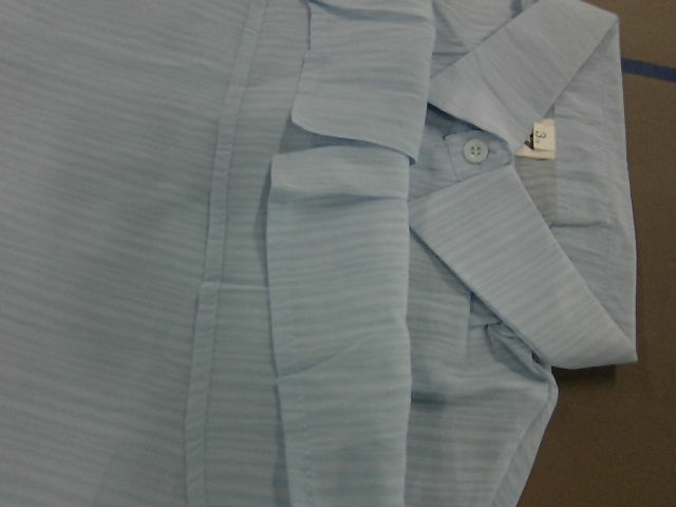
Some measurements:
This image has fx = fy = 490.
* **the point at (80, 321) distance from lens:** 202 mm.
* **the point at (583, 139) farther than the point at (108, 475) by:** 72 mm.
* **3D distance between the point at (22, 392) and the point at (419, 129):** 209 mm.
* **far object the point at (191, 364) vs the point at (419, 129):** The point at (419, 129).
* **d(the point at (583, 139), the point at (150, 152)):** 220 mm.
* **straight-line distance the point at (191, 364) to the point at (108, 475):** 50 mm.
